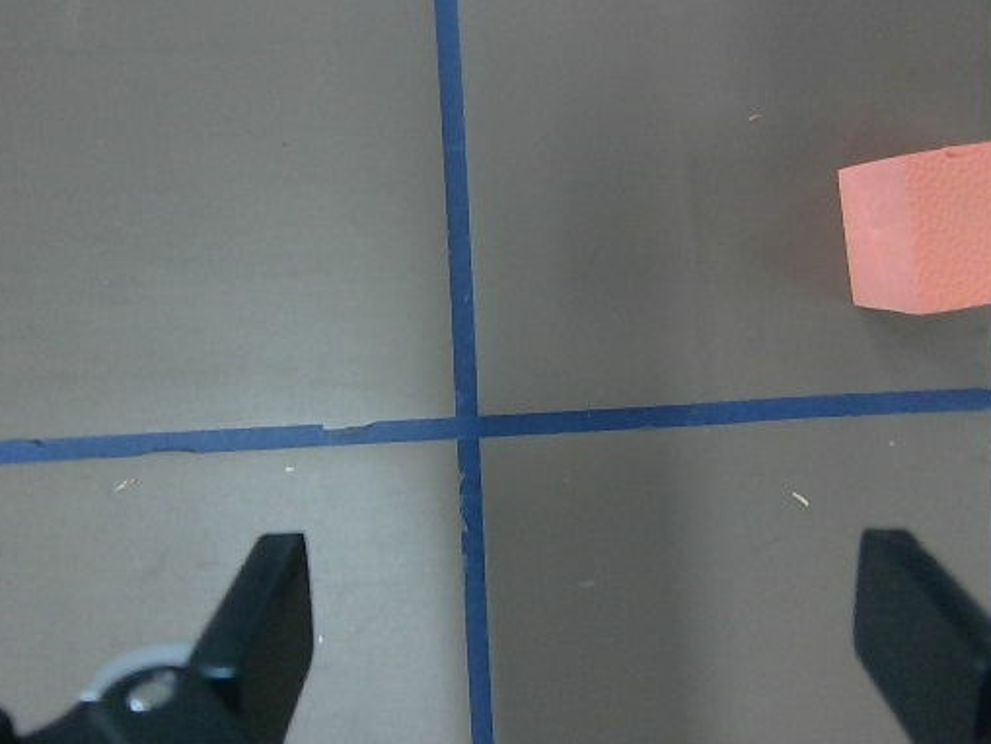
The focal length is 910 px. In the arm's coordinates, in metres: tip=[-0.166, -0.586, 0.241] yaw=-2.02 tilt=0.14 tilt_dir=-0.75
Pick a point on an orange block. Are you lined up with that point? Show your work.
Orange block: at (953, 226)
Going straight down, the gripper lands at: (532, 383)
Error right in the image ≈ 0.155 m
Error up in the image ≈ 0.065 m
Image right, in the arm's axes = (cos(yaw), sin(yaw)) = (cos(-2.02), sin(-2.02)) = (-0.434, -0.901)
Image up, in the arm's axes = (-sin(yaw), cos(yaw)) = (0.901, -0.434)
Move = error right × image right + error up × image up = 0.155 × (-0.434, -0.901) + 0.065 × (0.901, -0.434) = (-0.009, -0.168) m
Target = tip + move = (-0.166, -0.586) + (-0.009, -0.168) = (-0.175, -0.754) m
Length of the move = √((-0.009)² + (-0.168)²) = 0.168 m
Lined up (within 0.02 m)? 0.168 ≥ 0.02, so no
